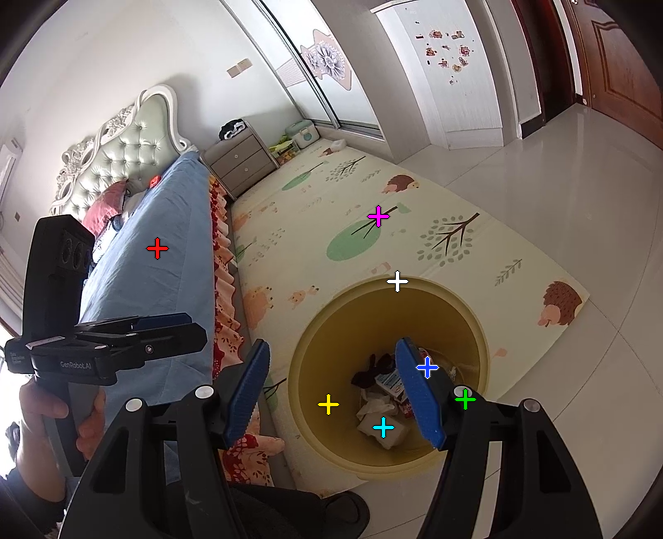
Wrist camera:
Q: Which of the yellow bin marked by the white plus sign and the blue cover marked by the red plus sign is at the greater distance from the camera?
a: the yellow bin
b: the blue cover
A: b
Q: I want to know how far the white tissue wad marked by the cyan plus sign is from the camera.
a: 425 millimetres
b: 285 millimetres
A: a
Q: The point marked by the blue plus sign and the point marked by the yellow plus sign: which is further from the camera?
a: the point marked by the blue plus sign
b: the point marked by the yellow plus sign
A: b
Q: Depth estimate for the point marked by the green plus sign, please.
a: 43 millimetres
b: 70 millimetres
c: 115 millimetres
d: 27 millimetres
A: b
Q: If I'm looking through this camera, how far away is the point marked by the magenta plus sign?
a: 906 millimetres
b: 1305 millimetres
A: a
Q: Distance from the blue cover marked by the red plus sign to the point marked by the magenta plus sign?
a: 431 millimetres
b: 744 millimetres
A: b
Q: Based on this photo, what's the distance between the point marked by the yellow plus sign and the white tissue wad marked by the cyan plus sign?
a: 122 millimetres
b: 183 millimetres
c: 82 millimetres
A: a
